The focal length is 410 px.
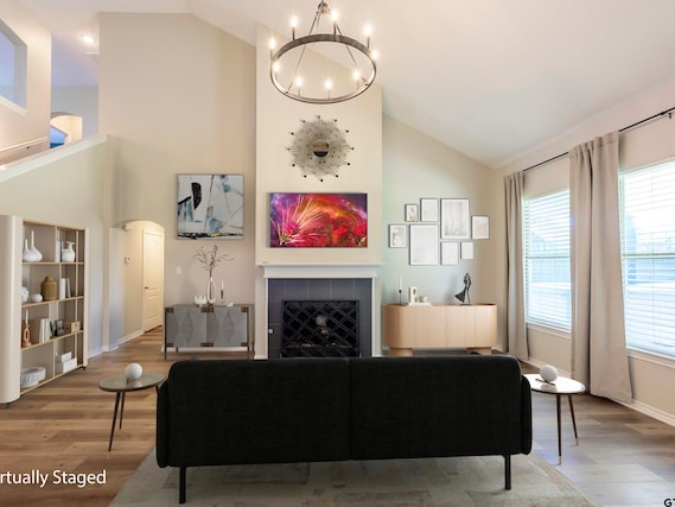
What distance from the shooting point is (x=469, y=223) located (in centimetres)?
628

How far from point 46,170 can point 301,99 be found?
3.20m

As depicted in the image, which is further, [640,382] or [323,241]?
[323,241]

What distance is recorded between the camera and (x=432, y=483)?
241 cm

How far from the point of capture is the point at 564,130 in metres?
4.56

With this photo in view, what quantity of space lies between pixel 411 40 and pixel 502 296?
11.7ft

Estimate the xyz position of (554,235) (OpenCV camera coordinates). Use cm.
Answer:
(253, -21, 489)

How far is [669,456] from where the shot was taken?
9.12 ft

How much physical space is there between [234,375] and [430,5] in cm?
372

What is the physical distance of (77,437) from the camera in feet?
9.87

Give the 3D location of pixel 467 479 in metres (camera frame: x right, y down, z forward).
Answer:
(0.77, 1.33, 2.47)

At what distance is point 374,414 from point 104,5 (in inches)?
264

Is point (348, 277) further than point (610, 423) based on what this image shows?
Yes

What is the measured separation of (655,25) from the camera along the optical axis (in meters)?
2.96

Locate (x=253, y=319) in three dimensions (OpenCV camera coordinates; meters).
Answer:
(-1.21, 0.95, 5.91)

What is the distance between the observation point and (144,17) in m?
6.08

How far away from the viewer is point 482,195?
250 inches

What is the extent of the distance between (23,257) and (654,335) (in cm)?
572

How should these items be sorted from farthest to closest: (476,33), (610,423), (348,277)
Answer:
(348,277) → (476,33) → (610,423)

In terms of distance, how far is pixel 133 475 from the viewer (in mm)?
2460

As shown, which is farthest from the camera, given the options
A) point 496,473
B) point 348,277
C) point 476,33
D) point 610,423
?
point 348,277

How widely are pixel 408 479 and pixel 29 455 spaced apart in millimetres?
2487

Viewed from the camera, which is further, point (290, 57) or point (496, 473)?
point (290, 57)
